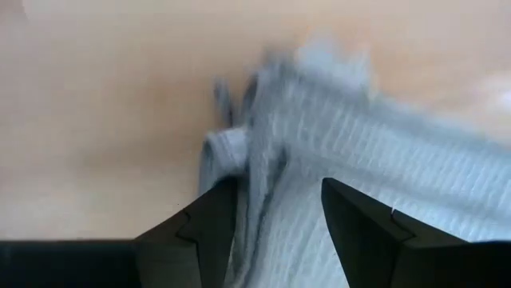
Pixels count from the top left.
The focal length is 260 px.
Input: How far ahead along the tool axis is the pale grey microfiber towel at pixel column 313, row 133 from the TCP?
Output: ~1 inch
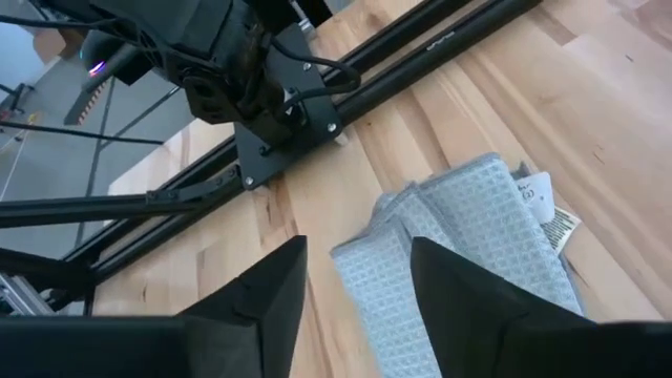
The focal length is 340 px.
Input: How far ahead along the tool axis is the black frame rail from the TCP?
Output: ~11 inches
